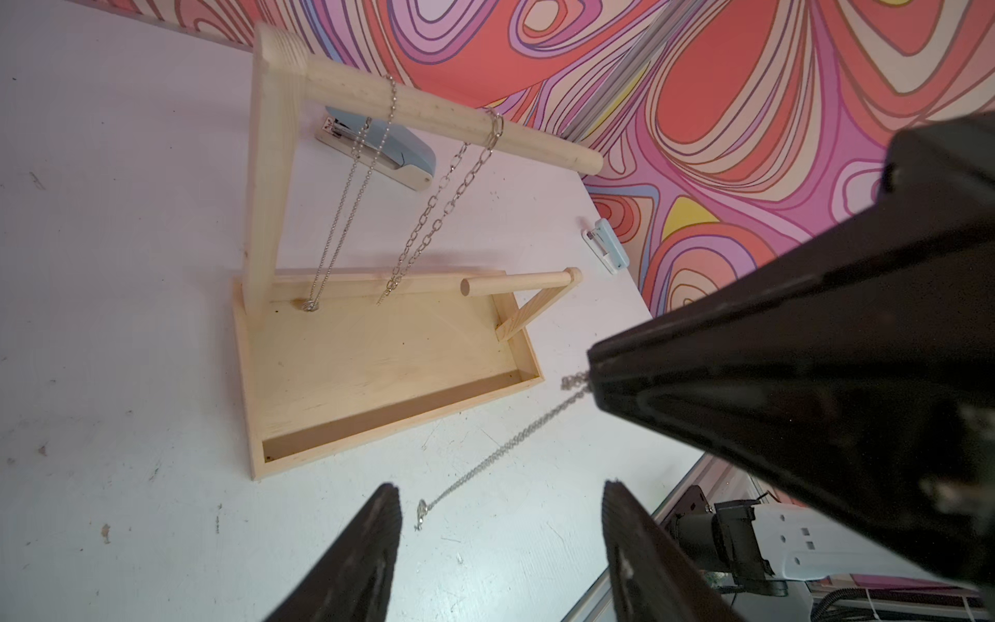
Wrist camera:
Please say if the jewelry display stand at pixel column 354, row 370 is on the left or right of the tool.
Left.
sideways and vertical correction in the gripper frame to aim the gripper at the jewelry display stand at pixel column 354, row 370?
Left: 144 mm; down: 122 mm.
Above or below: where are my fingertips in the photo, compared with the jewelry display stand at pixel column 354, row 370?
Below.
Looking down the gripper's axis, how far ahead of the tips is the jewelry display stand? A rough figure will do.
Around 220 mm.
